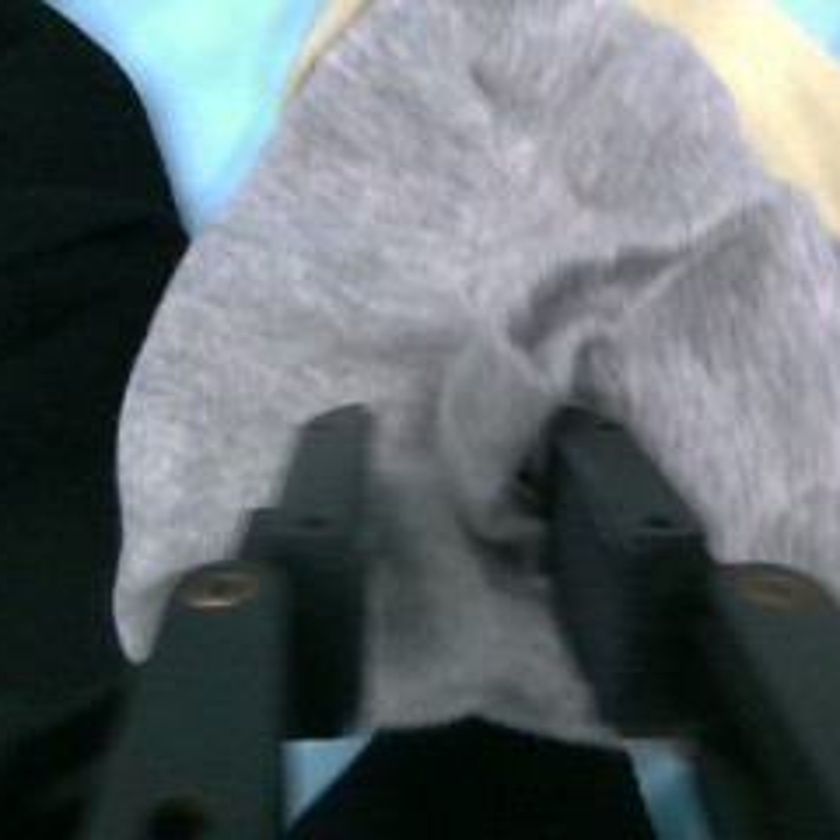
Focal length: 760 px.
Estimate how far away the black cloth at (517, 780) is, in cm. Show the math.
Real span ≈ 5.2 cm
Edges: (341, 780), (635, 780)
Apparent span = 635 - 341 = 294 px
Distance = focal length * real span / apparent span = 760 * 5.2 / 294 = 13.4 cm
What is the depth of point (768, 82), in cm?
12.6
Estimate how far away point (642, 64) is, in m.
0.103
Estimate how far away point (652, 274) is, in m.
0.096
